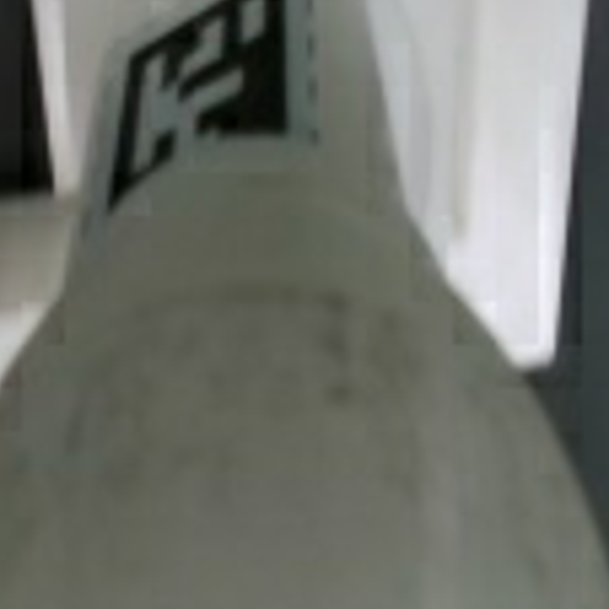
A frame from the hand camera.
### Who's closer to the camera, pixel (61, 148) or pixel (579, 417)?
pixel (61, 148)

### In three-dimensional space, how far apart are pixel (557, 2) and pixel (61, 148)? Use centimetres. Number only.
10.2

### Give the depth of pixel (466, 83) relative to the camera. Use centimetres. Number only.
17.0

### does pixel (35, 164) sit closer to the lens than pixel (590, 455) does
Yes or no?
Yes

